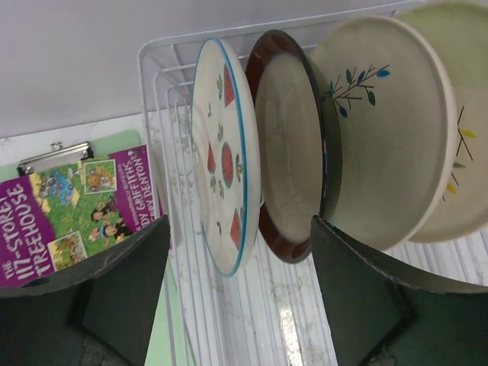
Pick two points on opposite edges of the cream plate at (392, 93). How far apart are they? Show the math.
Real size: about 17.4 cm
Edge pixels: (375, 16), (402, 240)
Size in the image = sqrt((402 - 375)^2 + (240 - 16)^2) = 226 px
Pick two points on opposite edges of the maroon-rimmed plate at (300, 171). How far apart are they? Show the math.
Real size: about 16.2 cm
Edge pixels: (287, 34), (306, 255)
Size in the image = sqrt((306 - 287)^2 + (255 - 34)^2) = 222 px
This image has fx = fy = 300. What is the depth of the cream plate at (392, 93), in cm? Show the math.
Distance from the camera = focal length * real size / size in the image = 300 * 17.4 / 226 = 23.1 cm
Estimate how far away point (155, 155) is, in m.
0.39
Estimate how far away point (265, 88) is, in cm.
29.9
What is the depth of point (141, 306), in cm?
10.9
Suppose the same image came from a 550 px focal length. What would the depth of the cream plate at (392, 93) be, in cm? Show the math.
Distance from the camera = focal length * real size / size in the image = 550 * 17.4 / 226 = 42.3 cm
